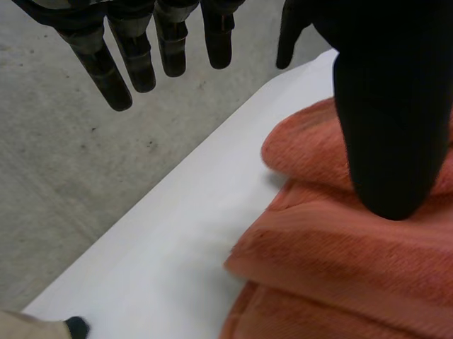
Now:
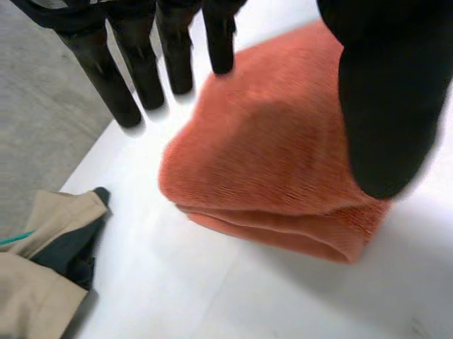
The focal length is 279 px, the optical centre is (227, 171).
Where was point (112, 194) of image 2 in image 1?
[92, 329]
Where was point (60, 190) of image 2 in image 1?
[24, 310]
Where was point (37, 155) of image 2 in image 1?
[12, 256]
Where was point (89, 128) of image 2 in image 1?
[88, 227]
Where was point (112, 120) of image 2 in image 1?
[118, 221]
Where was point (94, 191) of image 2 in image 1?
[67, 323]
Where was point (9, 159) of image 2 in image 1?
out of view
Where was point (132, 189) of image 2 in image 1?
[124, 327]
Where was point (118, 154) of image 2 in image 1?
[115, 265]
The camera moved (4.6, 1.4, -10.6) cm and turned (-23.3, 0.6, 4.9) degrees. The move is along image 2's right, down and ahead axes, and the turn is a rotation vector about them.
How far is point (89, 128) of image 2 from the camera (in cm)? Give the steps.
Same point in image 1: (88, 227)
Lens distortion: small
Without the rotation = (88, 227) rotated by (23.3, -0.6, -4.9) degrees = (86, 124)
Shift in y = 124 - 128 = -4 px, too small to triangulate
Depth ≈ 63.3 cm
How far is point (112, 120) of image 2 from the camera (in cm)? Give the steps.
Same point in image 1: (118, 221)
Lens distortion: small
Without the rotation = (118, 221) rotated by (23.3, -0.6, -4.9) degrees = (114, 115)
Shift in y = 115 - 120 = -5 px, too small to triangulate
Depth ≈ 66.0 cm
